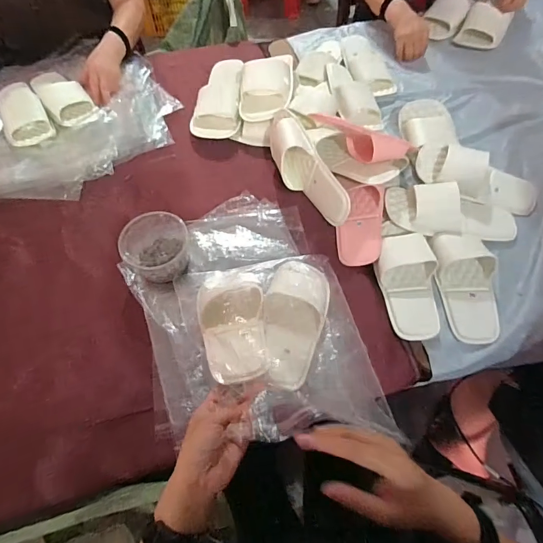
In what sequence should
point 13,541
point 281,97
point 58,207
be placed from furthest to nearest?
point 281,97, point 58,207, point 13,541

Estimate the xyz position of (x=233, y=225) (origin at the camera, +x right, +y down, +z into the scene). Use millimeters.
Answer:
(-72, -87, 730)

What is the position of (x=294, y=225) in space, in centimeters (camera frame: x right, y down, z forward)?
(4.4, -9.0, 74.5)

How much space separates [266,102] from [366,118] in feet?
0.721

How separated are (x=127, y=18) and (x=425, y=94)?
784 millimetres

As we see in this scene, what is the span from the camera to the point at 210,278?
67.9 cm

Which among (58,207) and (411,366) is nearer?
(411,366)

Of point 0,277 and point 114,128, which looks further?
point 114,128

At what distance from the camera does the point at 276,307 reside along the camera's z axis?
586 mm

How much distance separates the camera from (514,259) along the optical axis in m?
0.666

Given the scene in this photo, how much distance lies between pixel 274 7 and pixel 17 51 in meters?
1.454

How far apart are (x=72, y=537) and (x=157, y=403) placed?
24.8 cm

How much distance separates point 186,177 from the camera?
2.577ft

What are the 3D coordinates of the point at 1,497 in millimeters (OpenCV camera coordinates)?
(-382, 320, 539)

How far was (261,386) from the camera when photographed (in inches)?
18.35

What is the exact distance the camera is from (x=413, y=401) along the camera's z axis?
3.680 feet

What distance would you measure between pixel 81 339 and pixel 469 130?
0.899 meters

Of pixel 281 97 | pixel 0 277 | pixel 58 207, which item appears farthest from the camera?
pixel 281 97

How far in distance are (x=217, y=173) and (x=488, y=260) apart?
0.536 meters

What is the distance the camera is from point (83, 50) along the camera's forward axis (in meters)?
0.936

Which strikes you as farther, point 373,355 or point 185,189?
point 185,189

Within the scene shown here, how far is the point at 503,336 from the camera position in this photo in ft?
2.029

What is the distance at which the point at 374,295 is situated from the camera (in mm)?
668
